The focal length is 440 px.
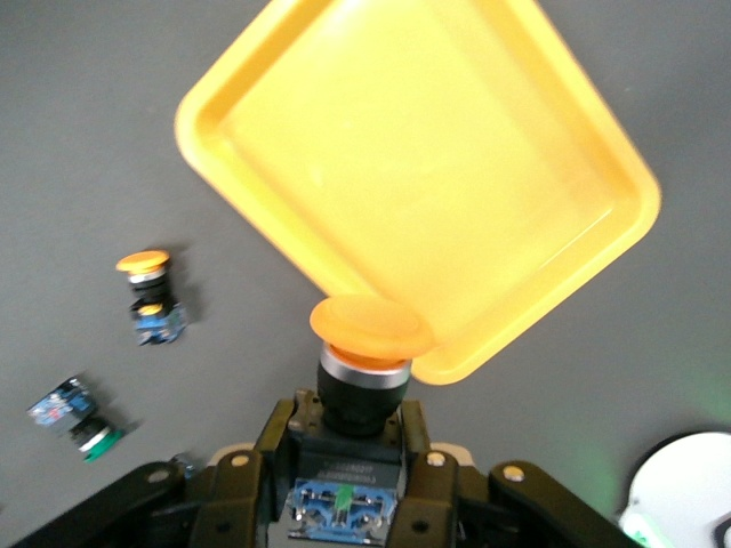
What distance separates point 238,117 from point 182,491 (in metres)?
0.310

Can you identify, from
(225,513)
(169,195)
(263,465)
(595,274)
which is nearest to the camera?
(225,513)

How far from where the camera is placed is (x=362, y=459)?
134 mm

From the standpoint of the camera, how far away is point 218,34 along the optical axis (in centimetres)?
33.8

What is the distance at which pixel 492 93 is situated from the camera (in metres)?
0.357

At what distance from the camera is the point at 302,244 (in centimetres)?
36.7

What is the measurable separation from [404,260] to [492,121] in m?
0.139

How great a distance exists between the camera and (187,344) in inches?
16.83

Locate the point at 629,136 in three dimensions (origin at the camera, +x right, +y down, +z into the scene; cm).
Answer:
(22.4, -12.0, 37.6)

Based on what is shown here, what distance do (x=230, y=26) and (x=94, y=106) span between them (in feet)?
0.420

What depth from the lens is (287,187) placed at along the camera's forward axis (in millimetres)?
375

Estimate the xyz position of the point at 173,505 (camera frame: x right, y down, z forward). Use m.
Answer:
(-0.048, 0.056, 0.107)

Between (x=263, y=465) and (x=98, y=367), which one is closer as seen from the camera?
(x=263, y=465)

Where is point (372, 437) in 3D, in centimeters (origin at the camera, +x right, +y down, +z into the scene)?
(0.1, 5.0, 13.6)

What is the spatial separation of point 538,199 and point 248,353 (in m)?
0.307

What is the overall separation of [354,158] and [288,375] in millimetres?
222

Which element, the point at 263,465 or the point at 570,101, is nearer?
the point at 263,465

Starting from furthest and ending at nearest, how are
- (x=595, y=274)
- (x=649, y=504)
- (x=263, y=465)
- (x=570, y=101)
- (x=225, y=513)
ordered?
(x=649, y=504)
(x=595, y=274)
(x=570, y=101)
(x=263, y=465)
(x=225, y=513)

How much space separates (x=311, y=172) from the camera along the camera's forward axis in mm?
372

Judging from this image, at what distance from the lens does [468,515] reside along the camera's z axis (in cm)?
10.4

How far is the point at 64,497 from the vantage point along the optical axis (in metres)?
0.484

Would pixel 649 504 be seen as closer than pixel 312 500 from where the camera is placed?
No

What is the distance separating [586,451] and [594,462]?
0.067 ft
